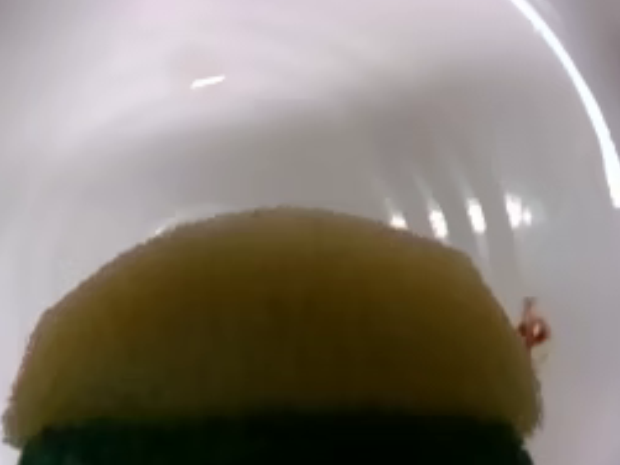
what's the real distance the spot at 512,134 to the spot at 72,117
Reply in plain English.
=> 8.5 centimeters
Checking: how far is the spot at 198,189 from my camera right now? Reply in plain English.
=> 15.5 centimeters from the camera.
Where along the depth axis is the spot at 470,169, counting from the camera? Reply in plain English.
=> 15.4 centimeters, roughly.
If I'm looking through this camera, how far away is the spot at 512,134? Reply in plain English.
=> It's roughly 15.4 centimeters from the lens.
does the camera sit more than 12 centimeters from the spot at 58,275
Write 1 for yes and 0 for no.
=> 1
How much distance separates the camera from the spot at 366,68? Reply in plain English.
=> It's about 15.5 centimeters away.
